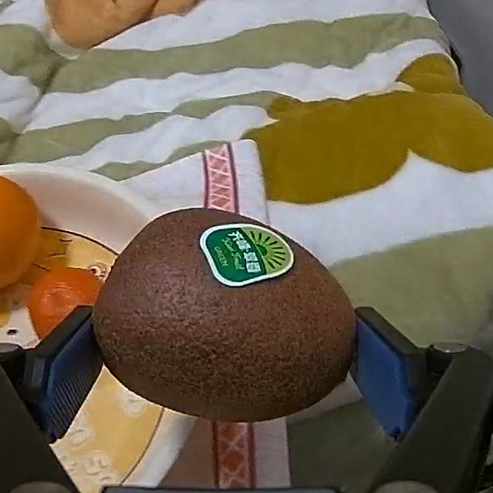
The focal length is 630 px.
Between the green sticker and the brown kiwi, the tinier object in reality is the green sticker.
In this shot, the vertical image direction of the brown kiwi with respect to the green sticker is down.
